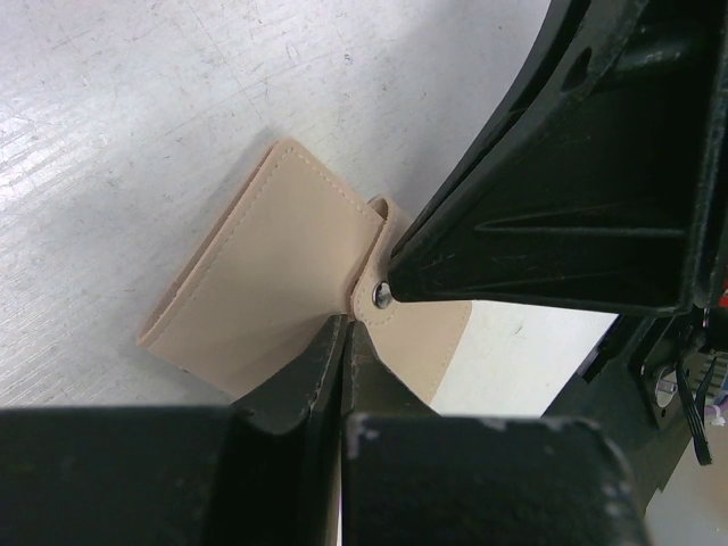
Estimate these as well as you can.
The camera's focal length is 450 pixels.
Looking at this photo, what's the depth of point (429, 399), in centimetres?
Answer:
18.2 cm
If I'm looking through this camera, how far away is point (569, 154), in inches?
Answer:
4.1 in
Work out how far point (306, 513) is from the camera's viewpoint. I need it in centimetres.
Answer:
6.4 cm
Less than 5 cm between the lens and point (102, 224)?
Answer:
no
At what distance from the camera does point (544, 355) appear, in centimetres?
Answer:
24.0 cm
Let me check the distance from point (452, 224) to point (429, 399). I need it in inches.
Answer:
3.5 in
